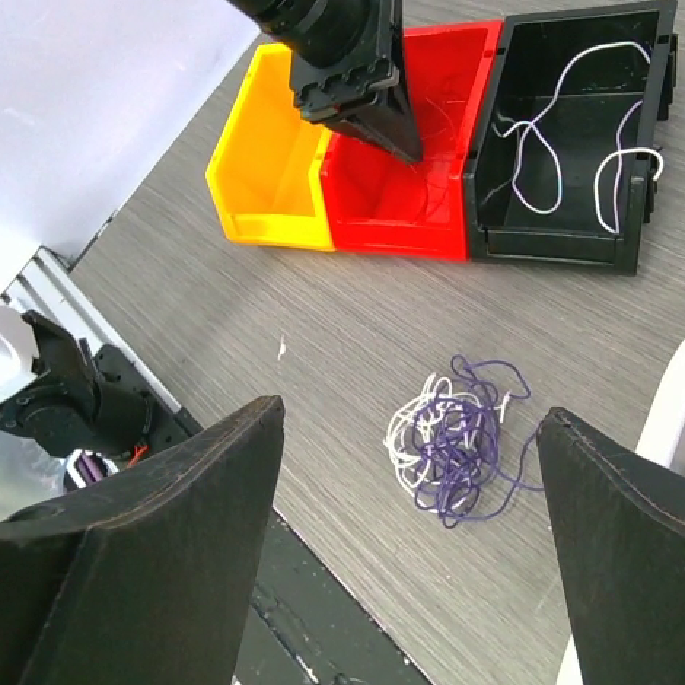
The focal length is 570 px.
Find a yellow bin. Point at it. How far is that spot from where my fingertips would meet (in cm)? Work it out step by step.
Where the fingertips would meet: pixel (408, 417), depth: about 14.9 cm
Yellow bin: pixel (263, 172), depth: about 54.3 cm
Ahead = object depth - fingertip depth = 54.3 - 14.9 = 39.4 cm
Right of the fingertips: about -14.6 cm
Down from the fingertips: about -18.5 cm
Straight-line distance = sqrt(ahead^2 + right^2 + down^2) = sqrt(39.4^2 + (-14.6)^2 + (-18.5)^2) = 45.9 cm
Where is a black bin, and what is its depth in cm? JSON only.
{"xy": [612, 77], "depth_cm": 43.7}
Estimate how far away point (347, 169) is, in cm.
46.1
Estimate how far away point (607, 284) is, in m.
0.41
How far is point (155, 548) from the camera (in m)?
0.08
